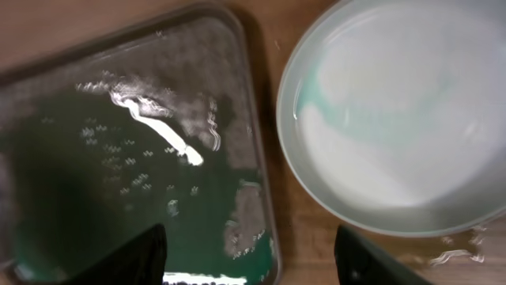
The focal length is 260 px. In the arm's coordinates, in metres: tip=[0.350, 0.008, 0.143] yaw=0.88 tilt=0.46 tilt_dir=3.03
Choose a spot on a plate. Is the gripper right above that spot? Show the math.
Plate: pixel (403, 111)
Spot straight below the gripper: (293, 171)
Gap right in the picture ≈ 0.089 m
Gap up in the picture ≈ 0.054 m
Picture right, in the arm's axes = (cos(yaw), sin(yaw)) = (cos(0.88), sin(0.88)) = (0.637, 0.771)
Picture up, in the arm's axes = (-sin(yaw), cos(yaw)) = (-0.771, 0.637)
Move = gap right · picture right + gap up · picture up = 0.089 · (0.637, 0.771) + 0.054 · (-0.771, 0.637) = (0.015, 0.103) m
New position = tip + move = (0.350, 0.008) + (0.015, 0.103) = (0.365, 0.111) m
Length of the move = √(0.015² + 0.103²) = 0.104 m
Lined up (within 0.02 m)? 0.104 ≥ 0.02, so no
